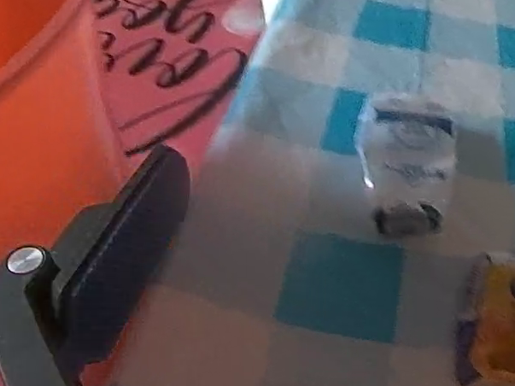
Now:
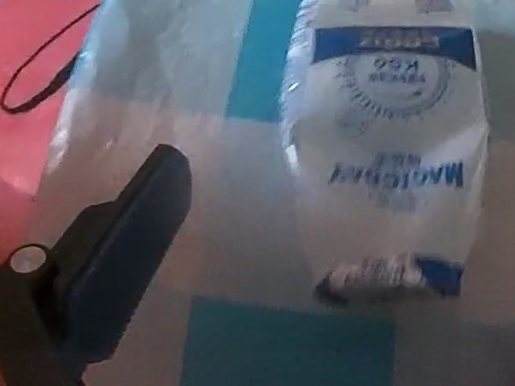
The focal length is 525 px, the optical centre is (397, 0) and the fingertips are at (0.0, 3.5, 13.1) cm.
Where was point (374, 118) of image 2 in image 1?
[403, 148]
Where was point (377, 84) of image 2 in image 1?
[405, 134]
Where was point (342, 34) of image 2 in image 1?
[389, 113]
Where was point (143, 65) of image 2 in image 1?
[273, 119]
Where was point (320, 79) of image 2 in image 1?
[378, 128]
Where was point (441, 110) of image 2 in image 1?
[435, 149]
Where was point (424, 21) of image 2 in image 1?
[429, 113]
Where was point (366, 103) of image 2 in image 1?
[400, 141]
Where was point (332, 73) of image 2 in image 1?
[384, 126]
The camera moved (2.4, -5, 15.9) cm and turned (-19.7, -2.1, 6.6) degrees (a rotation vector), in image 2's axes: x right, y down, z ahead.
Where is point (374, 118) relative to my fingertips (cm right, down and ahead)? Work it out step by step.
Match in image 1: (403, 148)
Lens distortion: small
Without the rotation = (403, 148) rotated by (19.7, 2.1, -6.6) degrees = (428, -39)
Parallax in y = -39 - 118 = -157 px
Pixels from centre = -39 - 0 = -39 px
Depth = (focal length * move down - pixels from centre * move ahead) / parallax = (525 * (-5) - (-39) * 15.9) / (-157) = (-2625 - (-620.1)) / (-157) = -2004.9 / (-157) = 12.8 cm
Right of the camera = (x - centre x) * depth / focal length = (374 - 397) * 12.8 / 525 = -0.6 cm
Down from the camera = (y - centre y) * depth / focal length = (118 - 0) * 12.8 / 525 = 2.9 cm
From the fingertips = (right, down, depth) - fingertips = (-0.6, 2.9, 12.8) - (0.0, 3.5, 13.1) = (-0.6, -0.6, -0.3) cm
Would closing now pinch that exact spot? yes
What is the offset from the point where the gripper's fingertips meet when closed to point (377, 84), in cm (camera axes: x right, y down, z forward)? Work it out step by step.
Match in image 1: (405, 134)
Lens distortion: small
Without the rotation = (405, 134) rotated by (19.7, 2.1, -6.6) degrees = (429, -52)
Parallax in y = -52 - 84 = -136 px
Pixels from centre = -52 - 0 = -52 px
Depth = (focal length * move down - pixels from centre * move ahead) / parallax = (525 * (-5) - (-52) * 15.9) / (-136) = (-2625 - (-826.8)) / (-136) = -1798.2 / (-136) = 13.2 cm
Right of the camera = (x - centre x) * depth / focal length = (377 - 397) * 13.2 / 525 = -0.5 cm
Down from the camera = (y - centre y) * depth / focal length = (84 - 0) * 13.2 / 525 = 2.1 cm
From the fingertips = (right, down, depth) - fingertips = (-0.5, 2.1, 13.2) - (0.0, 3.5, 13.1) = (-0.5, -1.4, 0.1) cm
Would closing now pinch that exact spot? maybe
